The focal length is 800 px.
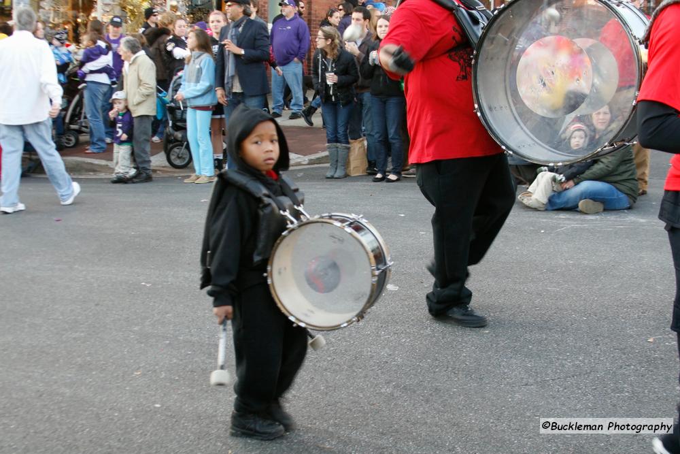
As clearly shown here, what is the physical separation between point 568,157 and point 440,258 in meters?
1.13

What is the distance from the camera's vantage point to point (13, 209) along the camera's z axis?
865 cm

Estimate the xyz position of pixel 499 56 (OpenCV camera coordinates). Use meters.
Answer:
(0.86, -0.92, 4.30)

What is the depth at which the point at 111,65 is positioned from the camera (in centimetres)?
1274

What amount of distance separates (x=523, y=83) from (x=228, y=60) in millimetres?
6840

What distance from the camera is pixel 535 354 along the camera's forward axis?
14.8 ft

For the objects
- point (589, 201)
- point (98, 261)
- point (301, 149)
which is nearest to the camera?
point (98, 261)

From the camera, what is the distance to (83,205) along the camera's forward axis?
907 centimetres

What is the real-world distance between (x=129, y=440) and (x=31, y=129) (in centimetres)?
588

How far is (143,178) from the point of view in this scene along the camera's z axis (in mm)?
10969

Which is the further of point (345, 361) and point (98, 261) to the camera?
point (98, 261)

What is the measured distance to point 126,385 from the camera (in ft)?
13.9

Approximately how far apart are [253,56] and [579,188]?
461 centimetres

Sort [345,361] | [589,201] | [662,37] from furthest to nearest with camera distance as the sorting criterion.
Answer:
[589,201] → [345,361] → [662,37]

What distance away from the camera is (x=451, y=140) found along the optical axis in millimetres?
4586

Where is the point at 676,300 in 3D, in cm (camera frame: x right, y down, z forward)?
(127, 28, 302)

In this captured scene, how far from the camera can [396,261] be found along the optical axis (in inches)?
256

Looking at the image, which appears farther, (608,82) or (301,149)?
(301,149)

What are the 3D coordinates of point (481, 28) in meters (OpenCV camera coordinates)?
(0.80, -1.12, 4.49)

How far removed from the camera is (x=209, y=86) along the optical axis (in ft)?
34.5

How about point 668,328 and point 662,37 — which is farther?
point 668,328

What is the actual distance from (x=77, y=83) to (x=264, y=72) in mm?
4491

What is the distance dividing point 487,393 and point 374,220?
4.04 m
